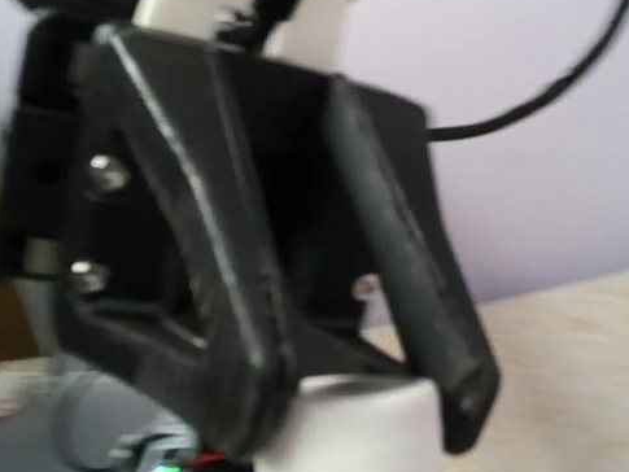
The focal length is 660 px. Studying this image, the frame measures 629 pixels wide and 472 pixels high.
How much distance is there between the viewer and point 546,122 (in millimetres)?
717

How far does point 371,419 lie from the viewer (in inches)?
3.05

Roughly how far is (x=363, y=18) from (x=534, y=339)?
0.38 metres

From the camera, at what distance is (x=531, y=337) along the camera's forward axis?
646 millimetres

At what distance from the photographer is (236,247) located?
3.32 inches

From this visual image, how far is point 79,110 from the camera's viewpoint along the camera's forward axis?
0.441ft

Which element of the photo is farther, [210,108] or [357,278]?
[357,278]

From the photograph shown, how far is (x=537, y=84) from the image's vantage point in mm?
703

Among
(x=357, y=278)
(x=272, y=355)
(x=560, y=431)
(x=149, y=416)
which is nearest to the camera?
(x=272, y=355)

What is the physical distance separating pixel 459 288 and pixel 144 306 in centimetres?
6.2

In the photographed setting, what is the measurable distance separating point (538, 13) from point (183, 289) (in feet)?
2.16

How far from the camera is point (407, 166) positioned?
120 mm

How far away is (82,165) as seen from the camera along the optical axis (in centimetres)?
12.0

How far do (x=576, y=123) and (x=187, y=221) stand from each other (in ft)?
2.34

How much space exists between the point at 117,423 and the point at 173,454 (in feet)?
0.35

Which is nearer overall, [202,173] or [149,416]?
[202,173]

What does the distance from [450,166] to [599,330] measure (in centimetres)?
24.5

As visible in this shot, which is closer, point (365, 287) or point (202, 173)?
point (202, 173)

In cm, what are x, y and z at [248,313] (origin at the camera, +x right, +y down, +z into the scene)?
(-0.8, 0.9, 7.7)

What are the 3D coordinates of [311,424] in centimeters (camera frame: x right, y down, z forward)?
(0.0, 2.3, 7.8)

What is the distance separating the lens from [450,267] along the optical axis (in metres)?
0.10

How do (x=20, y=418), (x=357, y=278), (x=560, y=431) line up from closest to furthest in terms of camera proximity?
(x=357, y=278) < (x=560, y=431) < (x=20, y=418)

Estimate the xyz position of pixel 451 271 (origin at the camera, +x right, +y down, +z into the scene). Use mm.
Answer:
(21, 6, 100)
